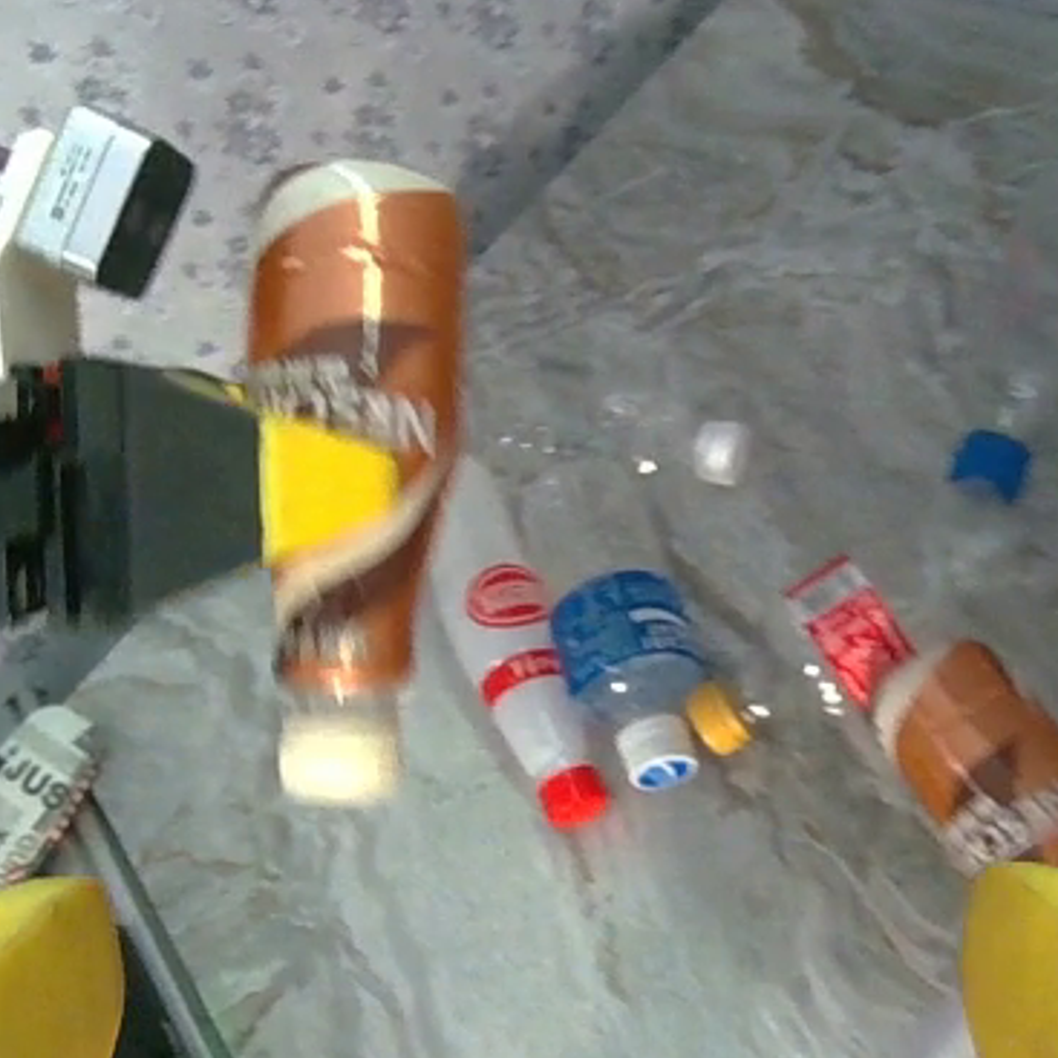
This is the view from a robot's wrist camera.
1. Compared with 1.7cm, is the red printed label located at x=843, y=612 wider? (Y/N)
Y
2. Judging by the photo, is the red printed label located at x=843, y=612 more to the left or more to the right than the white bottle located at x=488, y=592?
right
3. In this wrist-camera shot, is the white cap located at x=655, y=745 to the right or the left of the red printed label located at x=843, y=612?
left
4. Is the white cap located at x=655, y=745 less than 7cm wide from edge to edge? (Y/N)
Y
